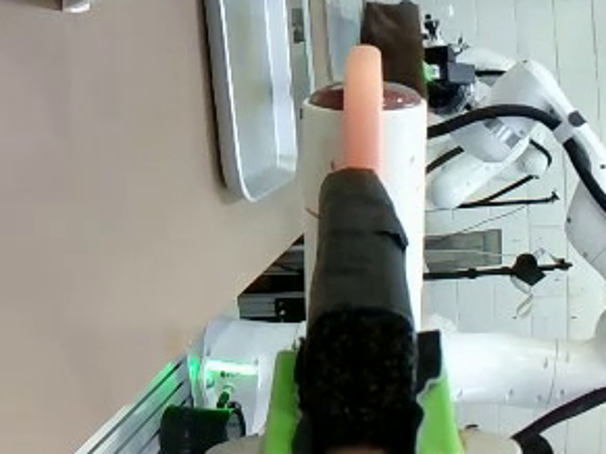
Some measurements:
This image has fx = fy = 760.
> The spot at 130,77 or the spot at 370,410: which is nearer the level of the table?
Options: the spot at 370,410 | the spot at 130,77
the spot at 130,77
